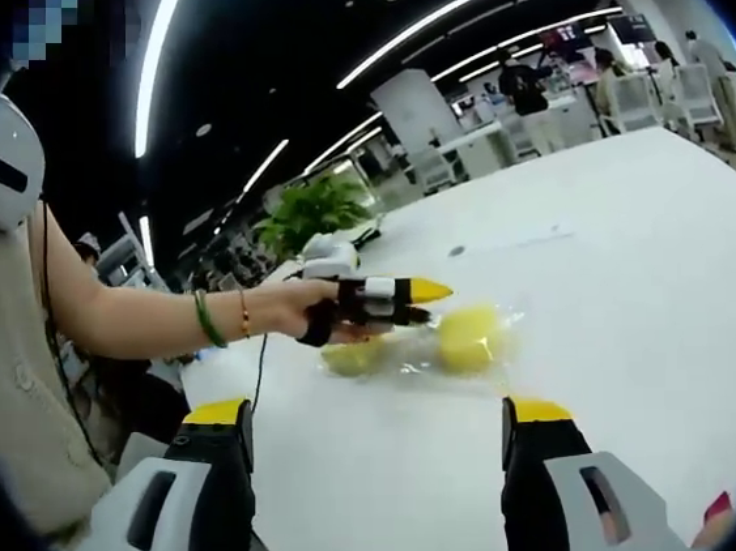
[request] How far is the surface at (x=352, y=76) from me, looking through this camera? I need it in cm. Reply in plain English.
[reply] From the viewpoint of this photo, the surface at (x=352, y=76) is 358.0 cm away.
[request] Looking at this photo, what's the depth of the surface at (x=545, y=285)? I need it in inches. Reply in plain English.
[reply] The surface at (x=545, y=285) has a depth from the camera of 12.5 in.
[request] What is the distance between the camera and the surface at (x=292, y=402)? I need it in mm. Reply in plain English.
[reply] The range from the camera to the surface at (x=292, y=402) is 427 mm.
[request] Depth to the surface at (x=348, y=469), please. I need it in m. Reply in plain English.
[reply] Measured from the camera, the surface at (x=348, y=469) is 0.251 m away.
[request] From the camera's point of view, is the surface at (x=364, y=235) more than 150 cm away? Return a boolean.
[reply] False
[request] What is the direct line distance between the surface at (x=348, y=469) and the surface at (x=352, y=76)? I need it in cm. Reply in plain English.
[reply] The straight-line distance between the surface at (x=348, y=469) and the surface at (x=352, y=76) is 476.4 cm.
